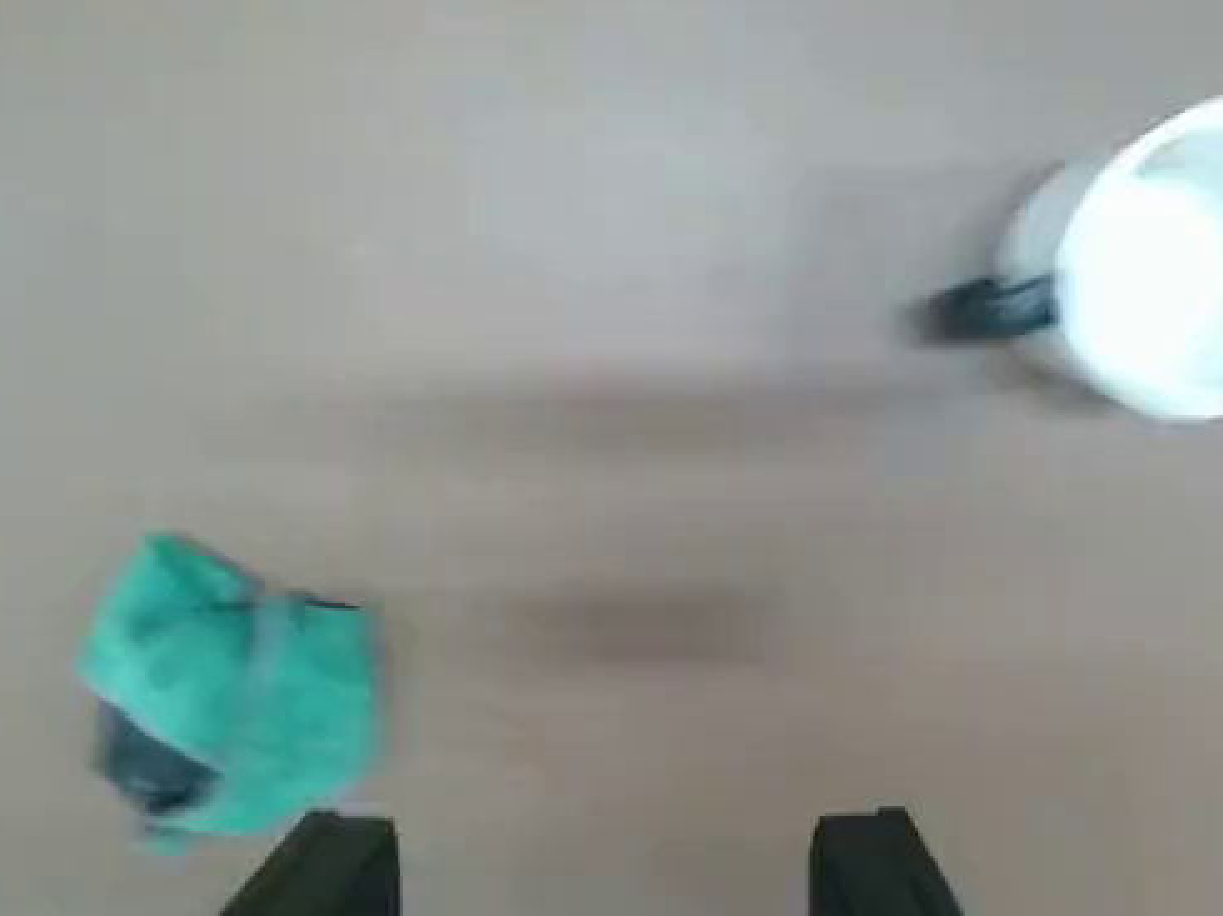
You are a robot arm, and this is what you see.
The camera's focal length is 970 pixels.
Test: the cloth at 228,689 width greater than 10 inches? no
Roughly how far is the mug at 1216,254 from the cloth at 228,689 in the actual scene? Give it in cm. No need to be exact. 43 centimeters
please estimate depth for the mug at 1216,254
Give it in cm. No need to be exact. 36 centimeters
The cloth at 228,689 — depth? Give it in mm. 406 millimeters
